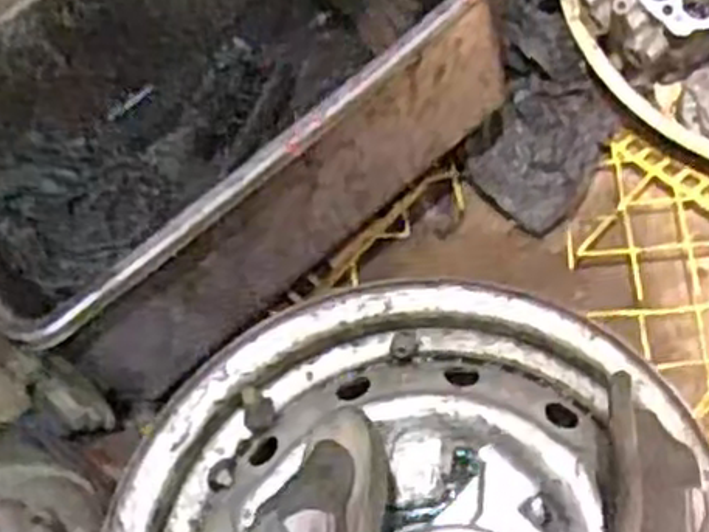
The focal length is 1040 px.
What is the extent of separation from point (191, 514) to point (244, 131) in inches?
11.35

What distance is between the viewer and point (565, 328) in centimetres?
61.2

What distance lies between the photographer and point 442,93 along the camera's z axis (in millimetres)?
714

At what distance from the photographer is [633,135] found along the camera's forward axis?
0.803 meters

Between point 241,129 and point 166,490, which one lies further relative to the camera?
point 241,129

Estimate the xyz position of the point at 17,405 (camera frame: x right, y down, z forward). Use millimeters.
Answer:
(-242, 105, 814)

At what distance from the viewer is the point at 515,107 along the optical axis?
819mm

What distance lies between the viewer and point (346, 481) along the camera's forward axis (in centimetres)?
52.6

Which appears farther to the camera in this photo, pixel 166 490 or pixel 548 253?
pixel 548 253

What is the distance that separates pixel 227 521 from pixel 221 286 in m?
0.152

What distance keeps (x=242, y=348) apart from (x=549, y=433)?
19.1 cm

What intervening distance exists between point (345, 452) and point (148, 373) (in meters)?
0.177

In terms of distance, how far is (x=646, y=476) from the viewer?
494 mm

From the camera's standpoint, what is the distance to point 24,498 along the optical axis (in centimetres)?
78.7

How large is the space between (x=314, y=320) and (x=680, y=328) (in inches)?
11.18

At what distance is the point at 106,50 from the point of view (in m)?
0.861

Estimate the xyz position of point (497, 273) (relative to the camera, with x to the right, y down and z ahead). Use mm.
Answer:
(111, 6, 799)

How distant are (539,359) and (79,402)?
319 mm

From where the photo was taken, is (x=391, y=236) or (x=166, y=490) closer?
(x=166, y=490)

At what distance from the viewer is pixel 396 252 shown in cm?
81.6

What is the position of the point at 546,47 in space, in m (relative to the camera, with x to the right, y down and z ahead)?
(0.151, -0.170, 0.816)
